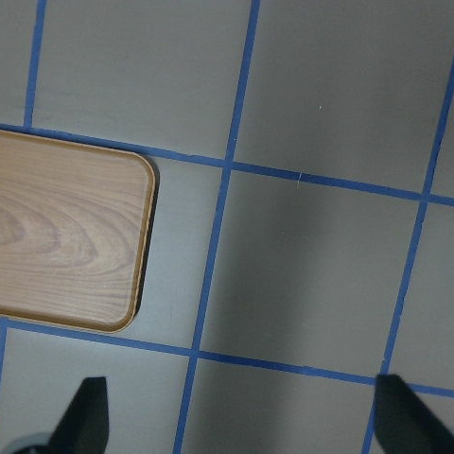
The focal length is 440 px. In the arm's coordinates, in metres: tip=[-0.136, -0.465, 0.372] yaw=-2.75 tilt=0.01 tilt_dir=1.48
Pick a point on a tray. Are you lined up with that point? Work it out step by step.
Tray: pixel (22, 227)
Spot straight below the gripper: (215, 240)
Error right in the picture ≈ -0.235 m
Error up in the picture ≈ 0.018 m
Picture right, in the arm's axes = (cos(yaw), sin(yaw)) = (cos(-2.75), sin(-2.75)) = (-0.924, -0.382)
Picture up, in the arm's axes = (-sin(yaw), cos(yaw)) = (0.382, -0.924)
Move = error right × picture right + error up × picture up = -0.235 × (-0.924, -0.382) + 0.018 × (0.382, -0.924) = (0.224, 0.073) m
Goal = tip + move = (-0.136, -0.465) + (0.224, 0.073) = (0.088, -0.392) m
Length of the move = √(0.224² + 0.073²) = 0.236 m
Lined up (within 0.02 m)? 0.236 ≥ 0.02, so no
